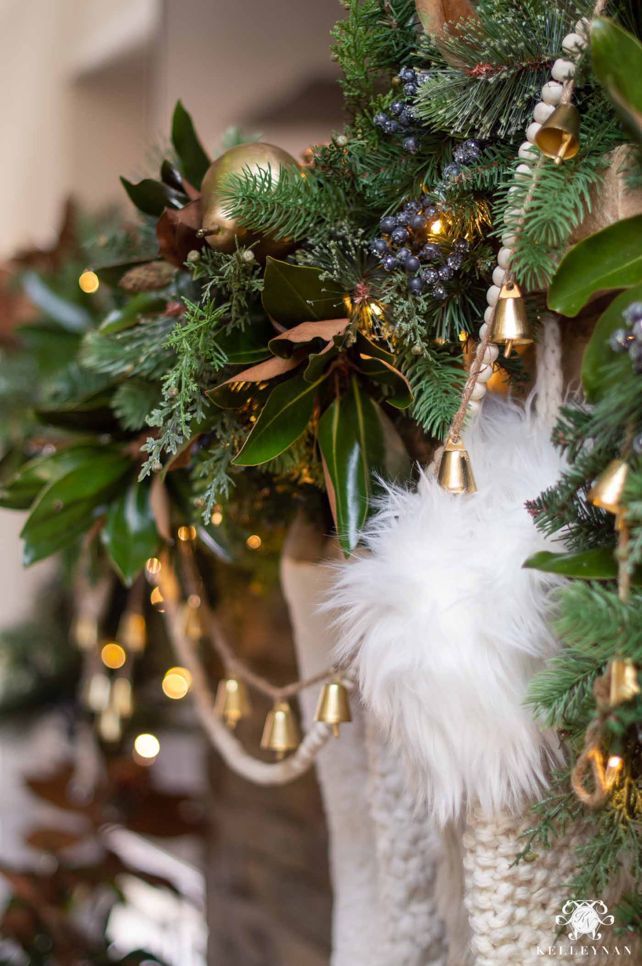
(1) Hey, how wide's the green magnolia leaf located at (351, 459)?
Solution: 3.6 cm.
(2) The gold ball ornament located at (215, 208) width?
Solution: 6.7 cm.
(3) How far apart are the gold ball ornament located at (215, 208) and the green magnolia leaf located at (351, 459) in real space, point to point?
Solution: 17.0 cm.
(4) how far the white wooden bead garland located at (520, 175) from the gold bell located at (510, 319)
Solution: 7.7 cm.
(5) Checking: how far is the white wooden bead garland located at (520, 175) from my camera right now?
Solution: 49.1 cm.
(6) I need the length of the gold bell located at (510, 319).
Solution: 3.9 cm.
